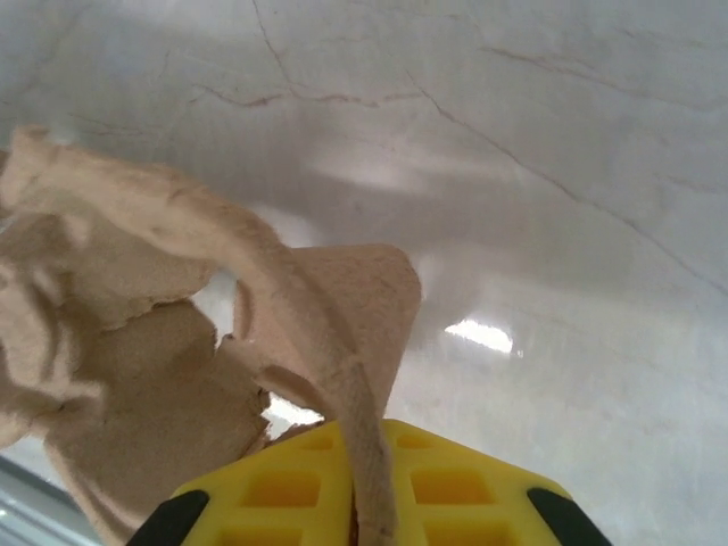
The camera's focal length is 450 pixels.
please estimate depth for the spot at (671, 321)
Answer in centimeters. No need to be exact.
11 centimeters.
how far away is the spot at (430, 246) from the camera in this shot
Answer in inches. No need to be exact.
5 inches.
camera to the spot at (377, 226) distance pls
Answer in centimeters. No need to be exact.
13 centimeters.
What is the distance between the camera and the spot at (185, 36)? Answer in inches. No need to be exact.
5 inches.
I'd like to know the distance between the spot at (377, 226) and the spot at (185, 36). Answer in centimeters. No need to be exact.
8 centimeters.
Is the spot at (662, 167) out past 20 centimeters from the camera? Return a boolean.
False
